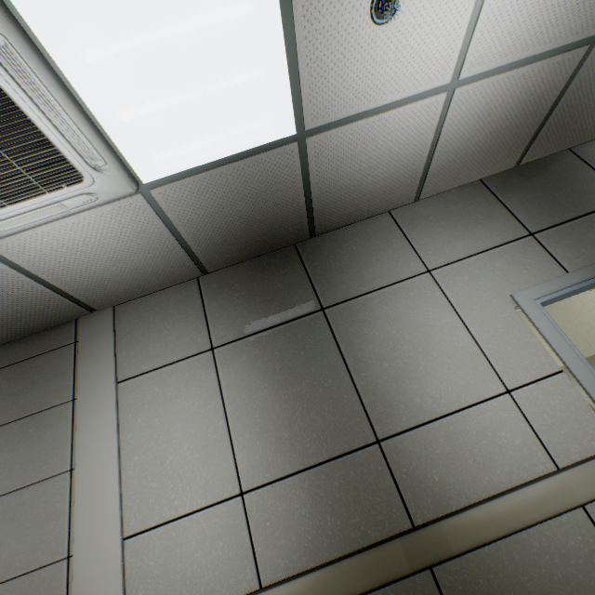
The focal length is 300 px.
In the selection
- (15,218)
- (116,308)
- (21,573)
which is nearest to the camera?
(15,218)

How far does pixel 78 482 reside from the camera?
198 cm

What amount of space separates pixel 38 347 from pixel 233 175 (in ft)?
7.34

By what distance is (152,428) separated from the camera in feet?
6.93

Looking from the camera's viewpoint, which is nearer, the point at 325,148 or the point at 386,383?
the point at 325,148

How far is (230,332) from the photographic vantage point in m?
2.38

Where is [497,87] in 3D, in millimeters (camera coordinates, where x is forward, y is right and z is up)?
(1970, 1326, 1388)

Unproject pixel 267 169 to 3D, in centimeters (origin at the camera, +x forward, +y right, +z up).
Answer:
(193, -20, 83)

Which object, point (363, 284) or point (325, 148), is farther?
point (363, 284)

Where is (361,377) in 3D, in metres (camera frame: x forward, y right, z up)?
(2.10, 0.45, -0.57)

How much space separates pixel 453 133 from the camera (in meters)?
2.18

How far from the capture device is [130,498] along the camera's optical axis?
1928 millimetres

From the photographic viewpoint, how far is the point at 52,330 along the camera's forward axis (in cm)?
257

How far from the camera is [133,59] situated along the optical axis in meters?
1.26

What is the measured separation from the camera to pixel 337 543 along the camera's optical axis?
5.58ft

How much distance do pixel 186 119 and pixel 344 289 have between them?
1561 mm

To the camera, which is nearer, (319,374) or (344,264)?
(319,374)

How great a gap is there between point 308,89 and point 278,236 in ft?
3.67

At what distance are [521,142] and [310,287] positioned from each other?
7.07ft

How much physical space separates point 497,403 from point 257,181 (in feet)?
7.02

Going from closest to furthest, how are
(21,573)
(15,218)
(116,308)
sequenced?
(15,218) → (21,573) → (116,308)

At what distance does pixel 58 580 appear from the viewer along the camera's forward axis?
1772 millimetres

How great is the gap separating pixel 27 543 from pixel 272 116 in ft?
9.87
